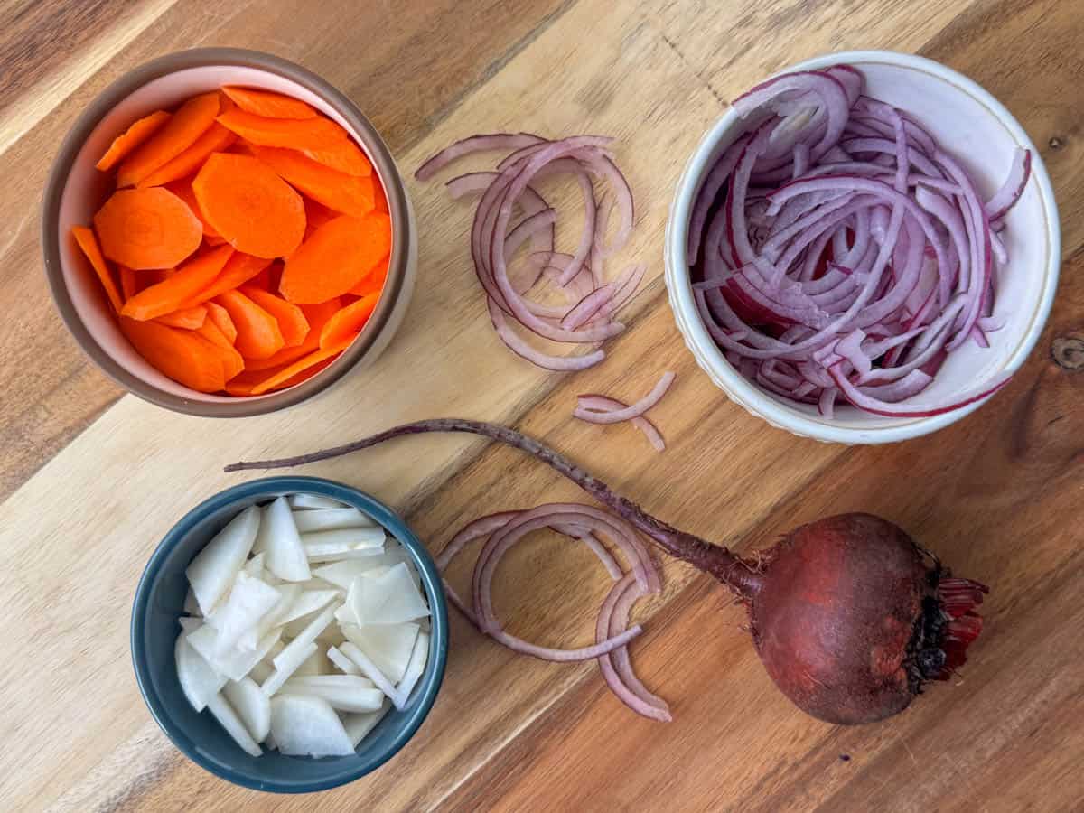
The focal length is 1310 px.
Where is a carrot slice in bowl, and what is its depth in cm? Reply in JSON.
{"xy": [286, 131], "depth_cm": 36.5}
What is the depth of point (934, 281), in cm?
37.0
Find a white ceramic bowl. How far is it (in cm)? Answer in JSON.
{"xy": [983, 162], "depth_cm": 35.9}
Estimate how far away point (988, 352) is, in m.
0.356
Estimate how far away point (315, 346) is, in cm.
37.9
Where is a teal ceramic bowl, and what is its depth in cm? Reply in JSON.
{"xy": [202, 726], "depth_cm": 39.1}
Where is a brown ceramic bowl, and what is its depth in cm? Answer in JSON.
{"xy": [93, 191], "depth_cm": 37.0}
